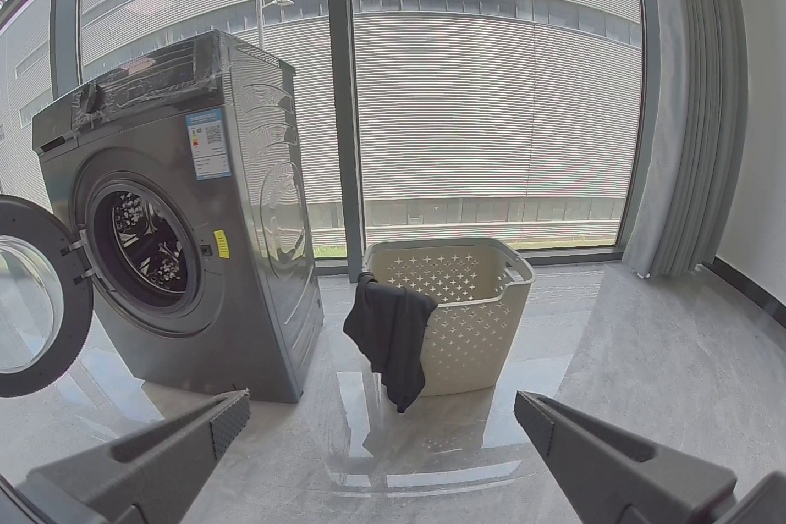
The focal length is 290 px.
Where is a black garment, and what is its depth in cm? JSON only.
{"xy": [390, 335], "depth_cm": 54.6}
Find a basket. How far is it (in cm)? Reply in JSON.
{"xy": [467, 312], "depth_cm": 57.2}
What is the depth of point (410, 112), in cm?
109.6
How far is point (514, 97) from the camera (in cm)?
105.0
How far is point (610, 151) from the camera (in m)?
1.120
